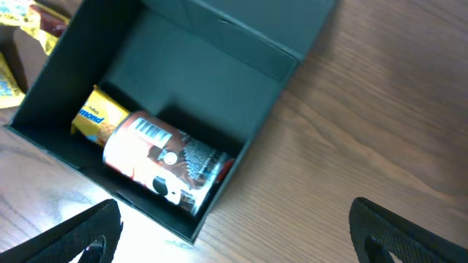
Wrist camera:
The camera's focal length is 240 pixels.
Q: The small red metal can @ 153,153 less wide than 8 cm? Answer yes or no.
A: Yes.
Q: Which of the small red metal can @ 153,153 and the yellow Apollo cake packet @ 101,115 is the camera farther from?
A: yellow Apollo cake packet
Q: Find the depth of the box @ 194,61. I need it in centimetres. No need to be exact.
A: 28
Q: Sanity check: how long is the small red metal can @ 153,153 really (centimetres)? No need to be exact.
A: 10
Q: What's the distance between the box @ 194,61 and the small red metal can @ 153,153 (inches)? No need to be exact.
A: 5
